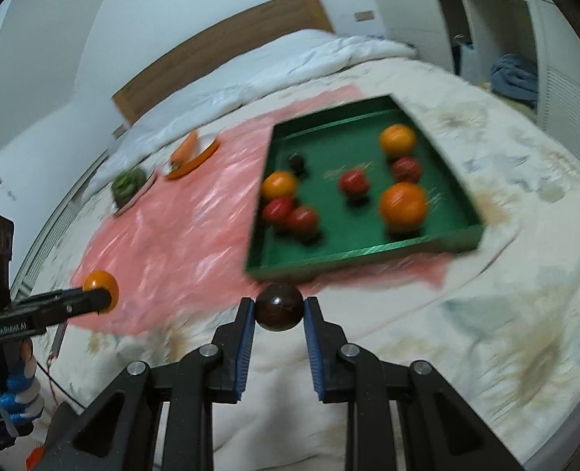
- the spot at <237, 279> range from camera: 9.5 inches.
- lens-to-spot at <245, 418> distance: 5.1 inches.
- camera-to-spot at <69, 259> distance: 21.6 inches.
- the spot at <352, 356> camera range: 2.9 inches.
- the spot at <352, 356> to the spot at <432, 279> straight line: 5.3 inches.
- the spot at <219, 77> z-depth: 46.6 inches.
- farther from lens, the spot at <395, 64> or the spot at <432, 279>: The spot at <395, 64>.
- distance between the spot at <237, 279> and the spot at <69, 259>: 29.1 inches.
